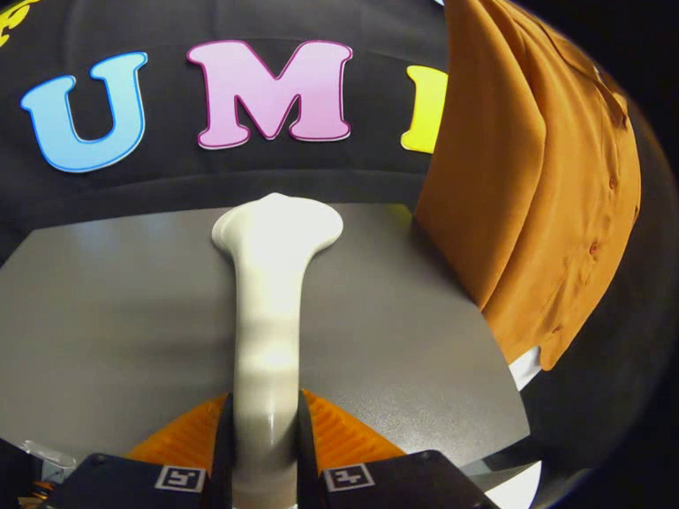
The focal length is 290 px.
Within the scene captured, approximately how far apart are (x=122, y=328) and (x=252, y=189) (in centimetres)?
57.4

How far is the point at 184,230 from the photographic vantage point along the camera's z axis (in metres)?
0.28

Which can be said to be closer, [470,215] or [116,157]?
[470,215]

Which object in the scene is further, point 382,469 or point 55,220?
point 55,220

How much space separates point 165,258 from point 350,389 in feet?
0.71

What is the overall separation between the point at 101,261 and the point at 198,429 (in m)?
0.24

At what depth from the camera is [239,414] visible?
0.346 ft

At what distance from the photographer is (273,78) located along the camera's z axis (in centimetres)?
51.0

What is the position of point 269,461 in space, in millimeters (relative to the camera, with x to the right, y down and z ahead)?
(-23, 103, 92)

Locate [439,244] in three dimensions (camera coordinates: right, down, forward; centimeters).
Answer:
(10.7, -1.3, 29.7)

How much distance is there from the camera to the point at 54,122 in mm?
327

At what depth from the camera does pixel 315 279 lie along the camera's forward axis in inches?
9.71

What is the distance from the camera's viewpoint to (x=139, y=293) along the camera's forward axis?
20.2 centimetres

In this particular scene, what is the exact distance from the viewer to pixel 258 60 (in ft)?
1.54

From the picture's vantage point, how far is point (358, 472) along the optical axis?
0.204 ft

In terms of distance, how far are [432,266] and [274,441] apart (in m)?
0.23

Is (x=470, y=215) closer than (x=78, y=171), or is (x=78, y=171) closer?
(x=470, y=215)
